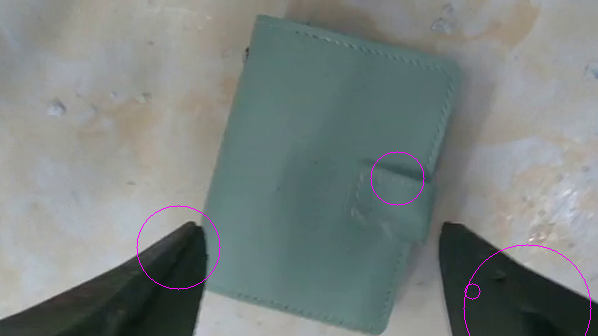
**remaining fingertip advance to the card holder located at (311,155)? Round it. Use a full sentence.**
The fingertips would draw even with the card holder located at (311,155) after a forward move of 0.05 m.

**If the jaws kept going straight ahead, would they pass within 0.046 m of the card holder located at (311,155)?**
yes

